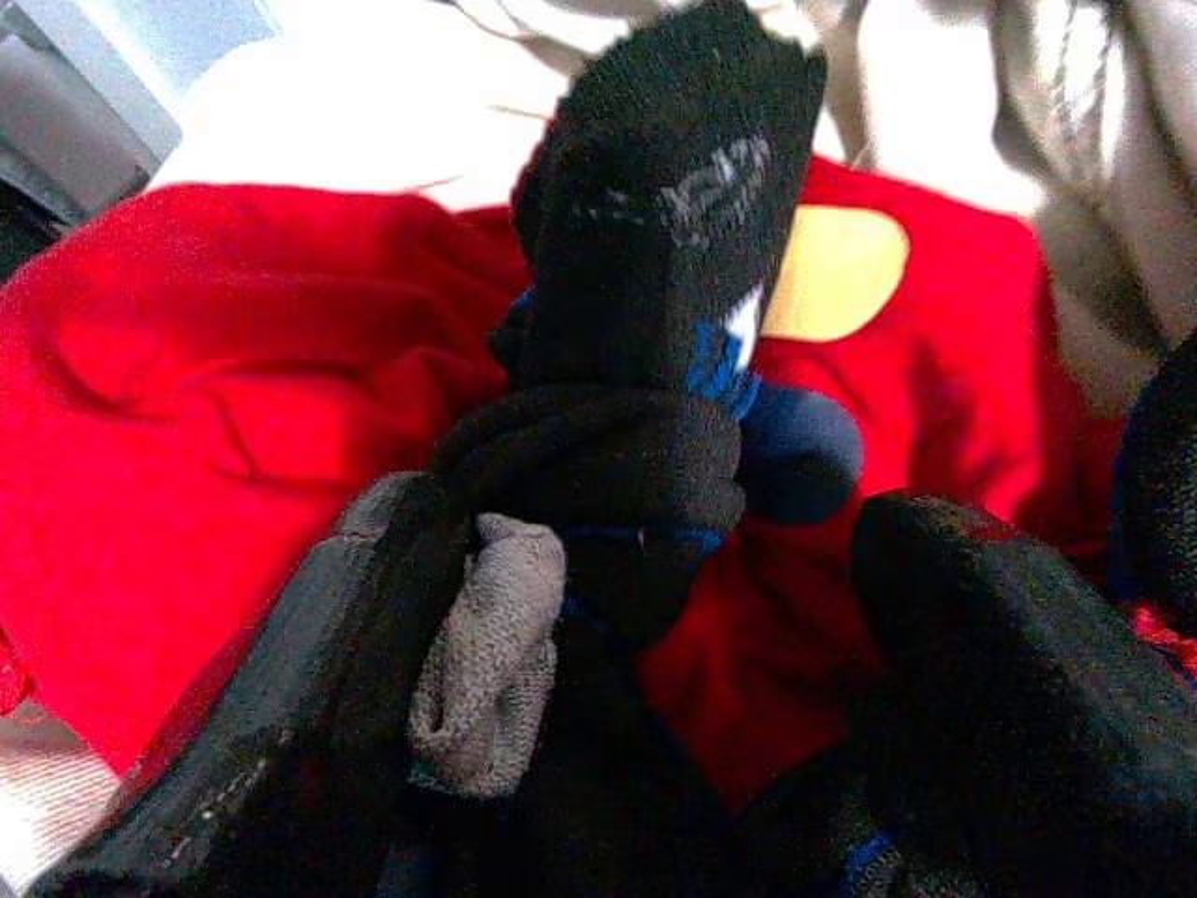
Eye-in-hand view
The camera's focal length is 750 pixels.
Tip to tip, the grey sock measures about 3.4 centimeters.
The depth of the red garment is 11.7 centimeters.
